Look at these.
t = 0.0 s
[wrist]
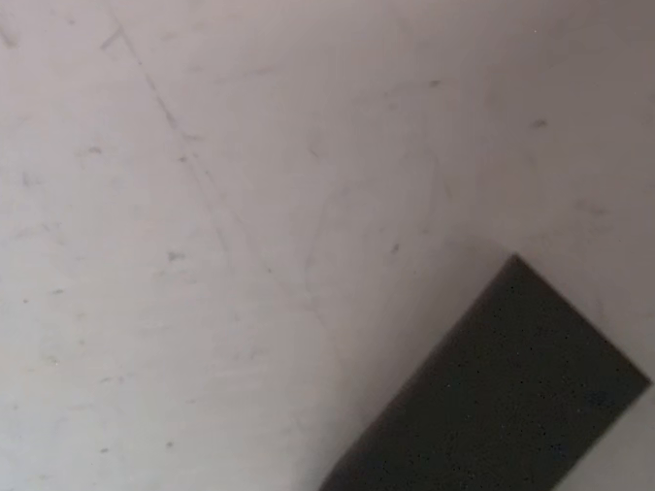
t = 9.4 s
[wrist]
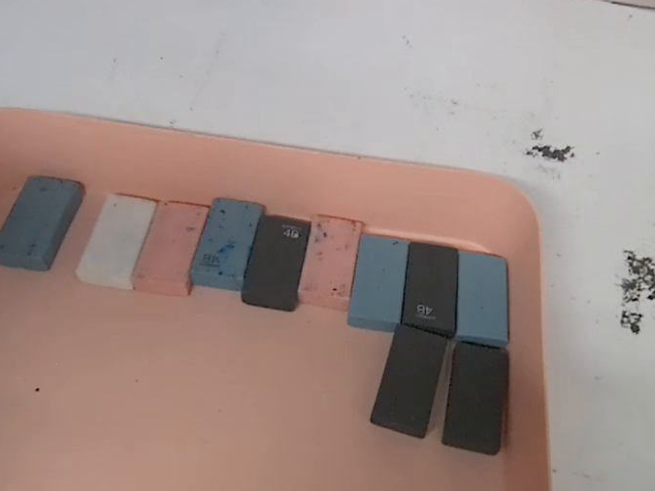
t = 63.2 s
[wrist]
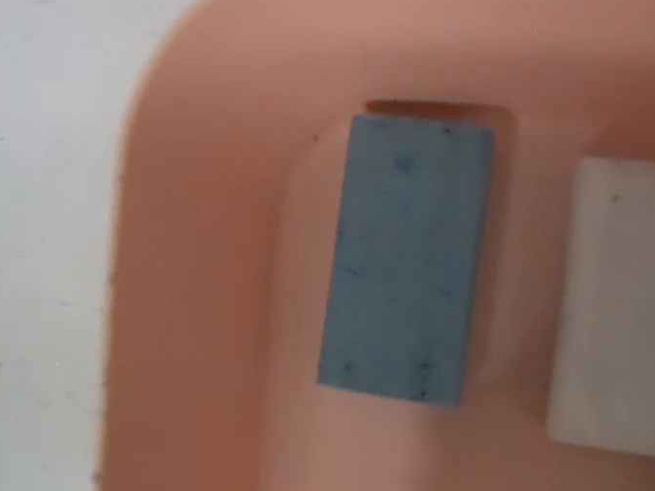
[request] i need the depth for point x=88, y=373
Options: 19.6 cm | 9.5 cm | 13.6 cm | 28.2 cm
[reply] 13.6 cm
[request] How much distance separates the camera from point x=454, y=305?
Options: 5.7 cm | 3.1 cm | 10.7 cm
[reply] 10.7 cm
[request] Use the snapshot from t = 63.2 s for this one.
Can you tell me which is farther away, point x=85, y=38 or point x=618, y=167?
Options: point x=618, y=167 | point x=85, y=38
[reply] point x=85, y=38
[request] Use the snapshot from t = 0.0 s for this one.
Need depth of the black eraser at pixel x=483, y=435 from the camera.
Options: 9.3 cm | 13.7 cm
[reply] 9.3 cm
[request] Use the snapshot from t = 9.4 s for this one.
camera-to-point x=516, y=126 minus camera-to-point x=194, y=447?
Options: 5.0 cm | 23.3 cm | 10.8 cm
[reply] 10.8 cm
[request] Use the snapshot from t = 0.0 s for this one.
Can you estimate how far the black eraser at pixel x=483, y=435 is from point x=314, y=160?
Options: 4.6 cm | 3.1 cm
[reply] 4.6 cm
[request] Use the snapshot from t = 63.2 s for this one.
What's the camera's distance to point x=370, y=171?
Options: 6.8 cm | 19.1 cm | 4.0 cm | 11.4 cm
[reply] 11.4 cm
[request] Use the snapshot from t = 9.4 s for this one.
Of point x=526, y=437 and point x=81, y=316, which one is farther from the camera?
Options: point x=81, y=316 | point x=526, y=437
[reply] point x=81, y=316
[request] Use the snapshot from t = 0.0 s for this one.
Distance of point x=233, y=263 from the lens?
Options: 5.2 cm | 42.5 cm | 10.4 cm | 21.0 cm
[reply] 10.4 cm
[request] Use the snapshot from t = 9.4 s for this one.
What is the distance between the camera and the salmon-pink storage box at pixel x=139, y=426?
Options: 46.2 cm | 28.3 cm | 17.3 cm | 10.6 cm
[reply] 28.3 cm
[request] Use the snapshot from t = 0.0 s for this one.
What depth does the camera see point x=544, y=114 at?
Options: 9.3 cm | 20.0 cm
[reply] 9.3 cm
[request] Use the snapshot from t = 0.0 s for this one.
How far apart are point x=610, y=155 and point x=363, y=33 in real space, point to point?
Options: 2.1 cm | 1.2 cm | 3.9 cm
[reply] 3.9 cm
